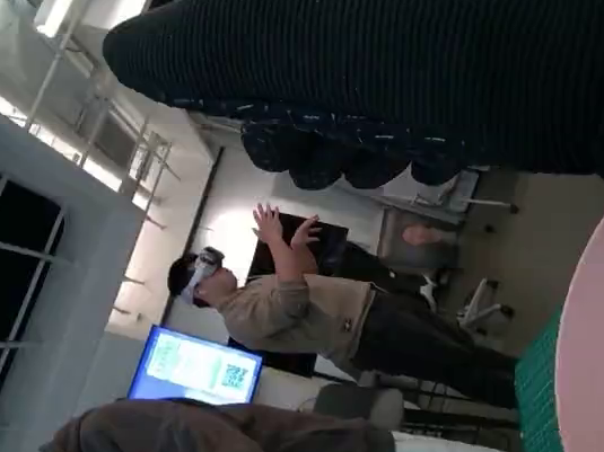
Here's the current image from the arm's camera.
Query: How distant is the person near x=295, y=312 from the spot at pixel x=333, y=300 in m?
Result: 0.18 meters
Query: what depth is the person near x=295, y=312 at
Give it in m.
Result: 1.51 meters
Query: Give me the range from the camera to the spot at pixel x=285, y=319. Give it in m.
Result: 1.54 meters
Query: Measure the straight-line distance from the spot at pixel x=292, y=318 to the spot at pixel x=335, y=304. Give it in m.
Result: 0.18 meters
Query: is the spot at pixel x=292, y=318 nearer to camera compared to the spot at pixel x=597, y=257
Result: nope
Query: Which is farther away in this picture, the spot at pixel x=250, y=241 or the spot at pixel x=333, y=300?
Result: the spot at pixel x=250, y=241
